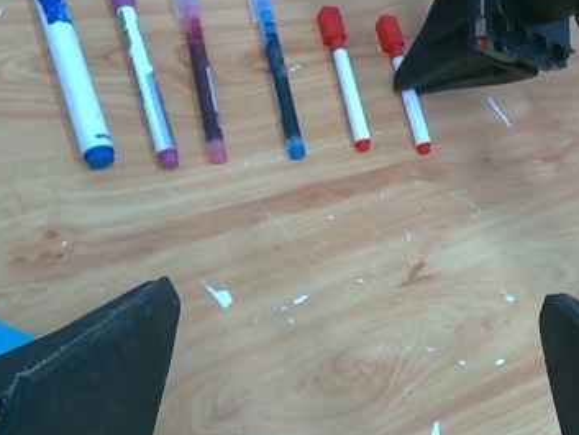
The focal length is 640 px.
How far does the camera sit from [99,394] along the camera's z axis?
4.41 inches

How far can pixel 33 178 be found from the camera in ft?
1.057

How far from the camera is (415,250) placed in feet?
1.237

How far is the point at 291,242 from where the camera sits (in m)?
0.352

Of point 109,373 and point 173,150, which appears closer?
point 109,373

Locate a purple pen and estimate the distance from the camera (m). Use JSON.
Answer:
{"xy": [136, 59], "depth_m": 0.358}

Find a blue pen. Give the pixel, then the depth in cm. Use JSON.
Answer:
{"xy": [64, 46], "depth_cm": 34.2}

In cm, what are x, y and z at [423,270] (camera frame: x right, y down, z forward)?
(8.0, 3.1, 37.3)

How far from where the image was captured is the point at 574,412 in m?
0.118

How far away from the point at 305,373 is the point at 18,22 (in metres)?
0.239

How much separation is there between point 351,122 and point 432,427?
18.4 cm

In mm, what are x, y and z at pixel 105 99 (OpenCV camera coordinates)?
(-97, -63, 353)

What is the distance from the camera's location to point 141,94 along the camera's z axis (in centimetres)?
35.3

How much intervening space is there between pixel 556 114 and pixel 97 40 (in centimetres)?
32.9

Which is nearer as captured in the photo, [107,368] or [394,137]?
[107,368]

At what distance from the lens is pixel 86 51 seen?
1.185 ft

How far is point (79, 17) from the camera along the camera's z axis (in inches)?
14.57

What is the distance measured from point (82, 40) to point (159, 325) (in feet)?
0.870

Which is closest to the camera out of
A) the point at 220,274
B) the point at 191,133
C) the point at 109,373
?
the point at 109,373
